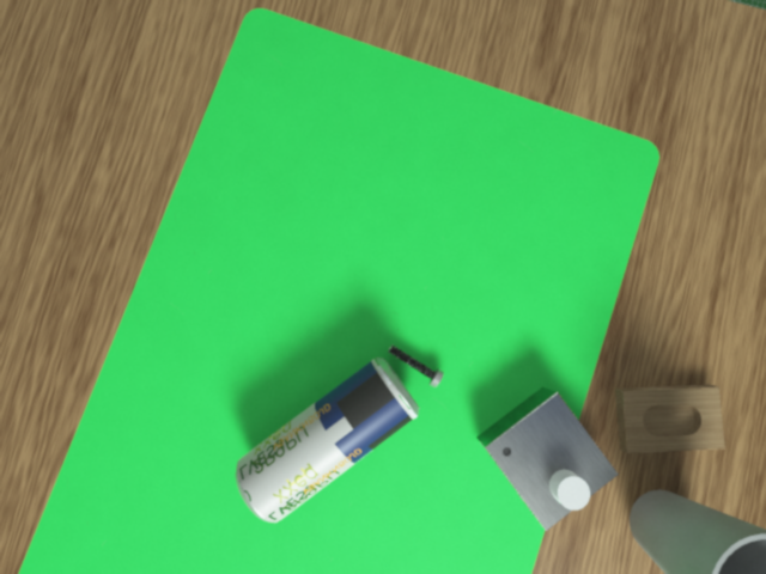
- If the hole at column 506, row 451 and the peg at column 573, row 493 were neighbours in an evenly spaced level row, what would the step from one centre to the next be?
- 48 mm
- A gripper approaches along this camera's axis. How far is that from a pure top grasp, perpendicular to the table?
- 5°
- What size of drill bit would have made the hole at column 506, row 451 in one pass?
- 7 mm
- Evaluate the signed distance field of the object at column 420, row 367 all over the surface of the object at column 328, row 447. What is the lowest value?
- 7 mm
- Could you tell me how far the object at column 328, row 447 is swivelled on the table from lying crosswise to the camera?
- 36°
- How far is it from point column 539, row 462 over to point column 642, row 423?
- 94 mm
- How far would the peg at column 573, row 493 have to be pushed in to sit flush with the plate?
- 15 mm
